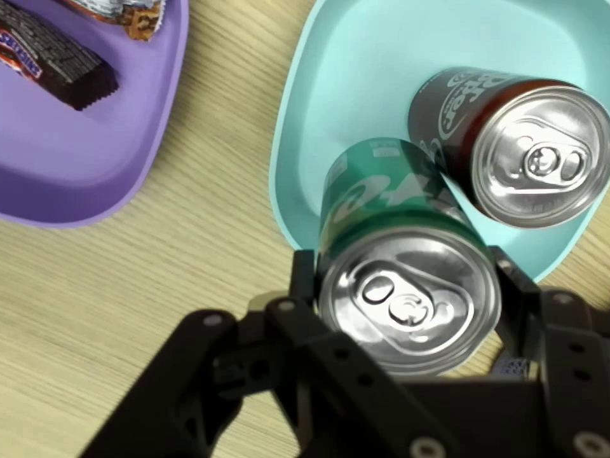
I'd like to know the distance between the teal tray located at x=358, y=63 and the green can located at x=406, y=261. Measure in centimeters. Approx. 15.6 centimeters
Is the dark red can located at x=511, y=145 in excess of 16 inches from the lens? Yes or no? No
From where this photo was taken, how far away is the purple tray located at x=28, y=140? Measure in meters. Approx. 0.274 meters
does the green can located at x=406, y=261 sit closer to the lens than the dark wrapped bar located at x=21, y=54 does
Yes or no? Yes
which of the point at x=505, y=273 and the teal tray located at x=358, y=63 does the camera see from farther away The teal tray located at x=358, y=63
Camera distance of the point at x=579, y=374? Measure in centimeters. Approx. 8.6 centimeters
